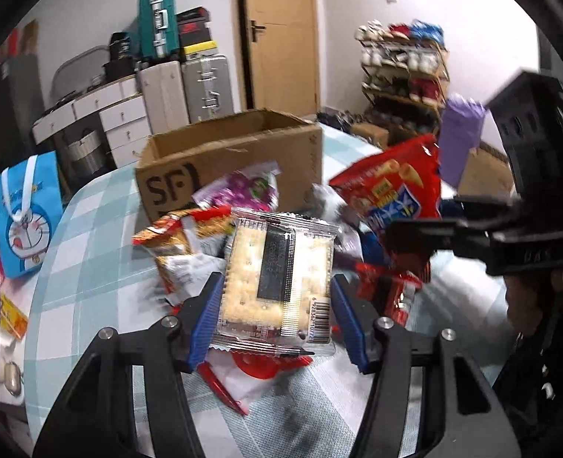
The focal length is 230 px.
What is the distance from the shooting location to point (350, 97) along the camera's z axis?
2.856 meters

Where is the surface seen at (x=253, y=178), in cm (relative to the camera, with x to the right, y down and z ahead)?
(-3.8, -6.7, 29.7)

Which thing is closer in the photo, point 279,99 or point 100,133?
point 100,133

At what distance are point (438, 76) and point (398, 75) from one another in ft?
1.719

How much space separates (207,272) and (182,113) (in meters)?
2.447

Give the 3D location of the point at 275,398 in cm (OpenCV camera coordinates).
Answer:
(-0.5, 17.2, 18.4)

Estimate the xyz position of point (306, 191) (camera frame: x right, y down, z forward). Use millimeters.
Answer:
(42, -63, 380)

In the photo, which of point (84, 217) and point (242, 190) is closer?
point (242, 190)

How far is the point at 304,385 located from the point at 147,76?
2.580 meters

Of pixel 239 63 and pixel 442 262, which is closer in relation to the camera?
pixel 442 262

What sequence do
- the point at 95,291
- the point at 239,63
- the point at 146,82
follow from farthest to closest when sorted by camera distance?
the point at 239,63
the point at 146,82
the point at 95,291

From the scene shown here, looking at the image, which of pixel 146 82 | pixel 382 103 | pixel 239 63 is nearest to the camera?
pixel 146 82

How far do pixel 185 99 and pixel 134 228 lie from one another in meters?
2.279

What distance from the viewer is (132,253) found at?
1.090ft

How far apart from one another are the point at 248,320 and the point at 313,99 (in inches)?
156.72

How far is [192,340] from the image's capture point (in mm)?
70

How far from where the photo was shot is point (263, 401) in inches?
7.14

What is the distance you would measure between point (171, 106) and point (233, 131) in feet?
6.906

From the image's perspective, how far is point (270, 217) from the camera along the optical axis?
139 millimetres

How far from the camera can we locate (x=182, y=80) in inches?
73.68

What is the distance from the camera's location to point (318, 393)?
0.187m

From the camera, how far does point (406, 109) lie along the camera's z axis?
185.3 cm

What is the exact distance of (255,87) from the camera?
276.6 centimetres
